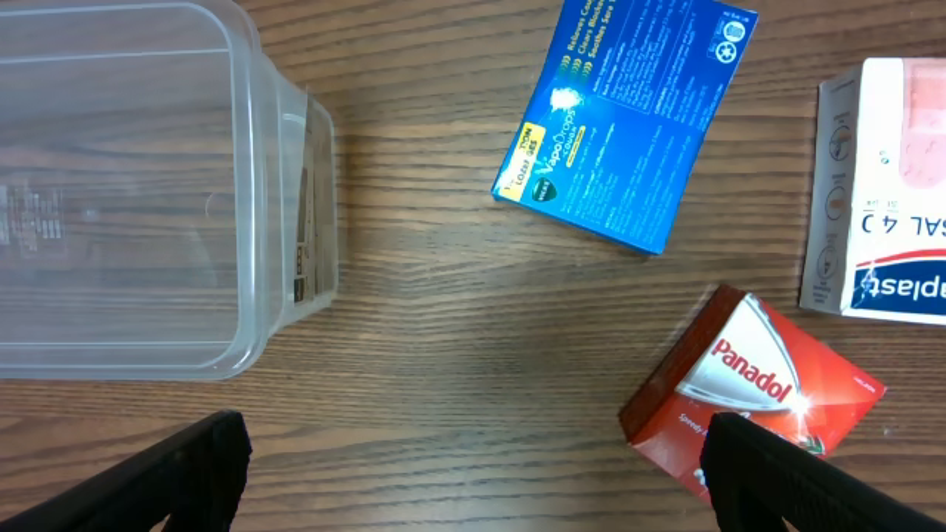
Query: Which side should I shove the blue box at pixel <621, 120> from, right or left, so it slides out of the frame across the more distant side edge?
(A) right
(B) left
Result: A
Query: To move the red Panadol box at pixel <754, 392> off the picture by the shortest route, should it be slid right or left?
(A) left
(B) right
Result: B
